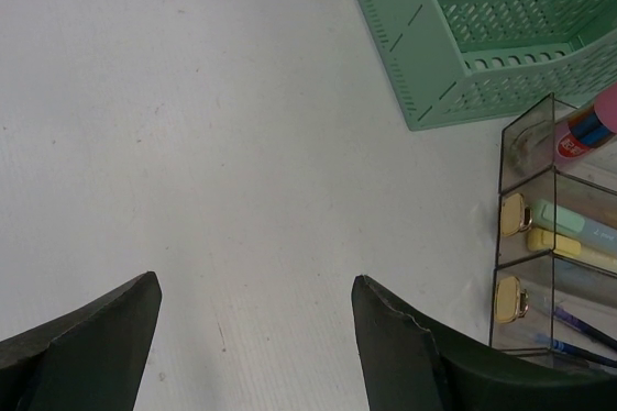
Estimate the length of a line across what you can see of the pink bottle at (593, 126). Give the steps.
True size ≈ 3.5 cm
Edge pixels: (582, 109), (605, 144)
Size in pixels = √((605 − 582)² + (144 − 109)²) = 42 px
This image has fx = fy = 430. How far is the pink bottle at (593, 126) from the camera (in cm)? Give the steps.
Distance from the camera = focal length × true size ÷ size in pixels = 430 × 3.5 ÷ 42 = 35.8 cm
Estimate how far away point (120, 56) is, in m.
0.38
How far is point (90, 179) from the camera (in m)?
0.34
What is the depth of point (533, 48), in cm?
48.6
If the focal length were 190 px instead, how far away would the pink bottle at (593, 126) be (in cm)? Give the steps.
Distance from the camera = focal length × true size ÷ size in pixels = 190 × 3.5 ÷ 42 = 15.8 cm
